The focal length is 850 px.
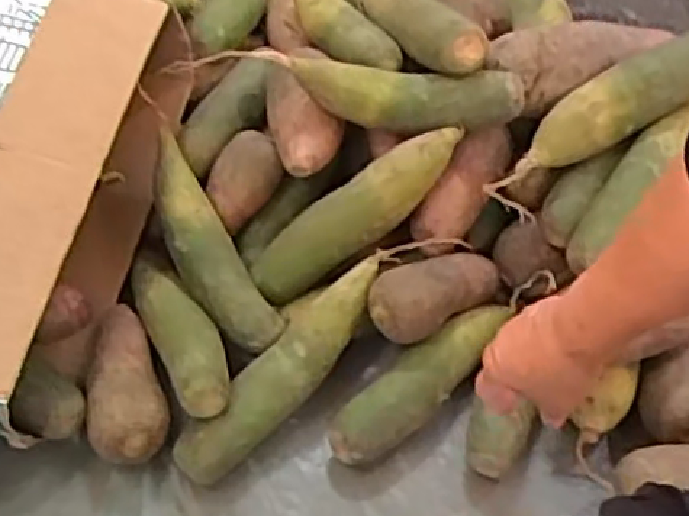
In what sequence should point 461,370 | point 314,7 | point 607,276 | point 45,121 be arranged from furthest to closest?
1. point 314,7
2. point 461,370
3. point 45,121
4. point 607,276

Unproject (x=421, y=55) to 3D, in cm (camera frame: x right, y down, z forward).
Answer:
(6.9, -18.2, 76.9)

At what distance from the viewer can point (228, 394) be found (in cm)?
66.3

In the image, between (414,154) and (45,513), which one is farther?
(414,154)

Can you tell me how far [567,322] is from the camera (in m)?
0.517

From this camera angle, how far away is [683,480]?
661mm

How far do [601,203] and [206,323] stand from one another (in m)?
0.344

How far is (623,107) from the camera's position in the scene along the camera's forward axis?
2.421 ft

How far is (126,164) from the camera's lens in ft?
2.636

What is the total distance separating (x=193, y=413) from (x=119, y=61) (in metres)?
0.292

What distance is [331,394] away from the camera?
76.2 cm

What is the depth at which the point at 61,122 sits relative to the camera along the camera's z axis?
2.167 ft

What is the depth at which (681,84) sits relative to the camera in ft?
2.421

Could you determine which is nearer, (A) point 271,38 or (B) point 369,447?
(B) point 369,447

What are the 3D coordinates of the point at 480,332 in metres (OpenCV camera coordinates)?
(0.121, 0.066, 0.762)

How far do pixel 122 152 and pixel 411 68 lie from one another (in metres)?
0.279

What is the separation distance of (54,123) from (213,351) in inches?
8.59

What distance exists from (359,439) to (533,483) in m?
0.156

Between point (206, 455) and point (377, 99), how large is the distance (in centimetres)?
33.3

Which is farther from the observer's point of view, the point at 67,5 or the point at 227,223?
the point at 227,223

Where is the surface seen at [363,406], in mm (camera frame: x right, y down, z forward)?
(15, 122, 704)

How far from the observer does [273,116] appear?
791mm

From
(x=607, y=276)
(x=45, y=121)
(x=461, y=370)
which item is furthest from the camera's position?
(x=461, y=370)
